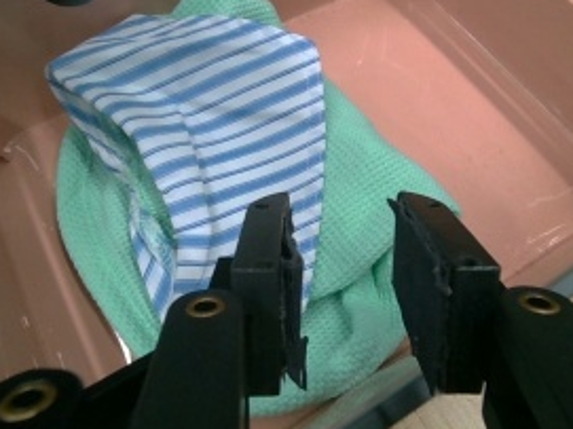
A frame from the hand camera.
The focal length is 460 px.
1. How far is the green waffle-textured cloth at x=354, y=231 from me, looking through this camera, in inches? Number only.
6.9
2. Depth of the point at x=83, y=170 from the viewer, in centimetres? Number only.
20.4
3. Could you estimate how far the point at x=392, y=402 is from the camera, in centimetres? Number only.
7.7
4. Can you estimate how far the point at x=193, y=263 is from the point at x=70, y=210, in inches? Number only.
2.7
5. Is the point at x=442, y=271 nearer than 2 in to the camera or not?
no
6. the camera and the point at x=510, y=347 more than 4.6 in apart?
no
